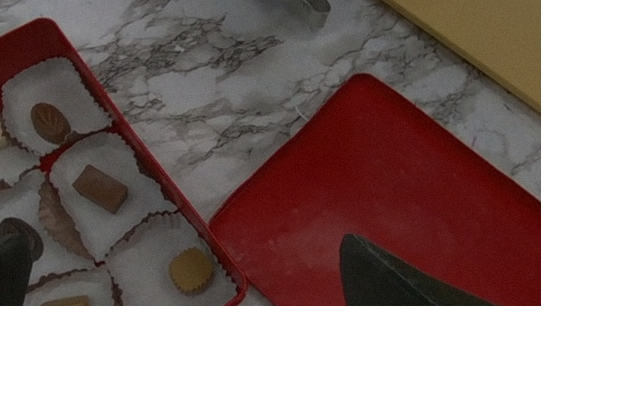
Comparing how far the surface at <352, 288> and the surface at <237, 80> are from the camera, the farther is the surface at <237, 80>.
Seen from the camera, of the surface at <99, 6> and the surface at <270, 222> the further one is the surface at <99, 6>.
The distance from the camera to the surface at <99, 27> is 44.5 cm.
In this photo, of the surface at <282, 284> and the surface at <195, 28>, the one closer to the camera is the surface at <282, 284>.
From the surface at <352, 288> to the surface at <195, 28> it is 36.4 cm.
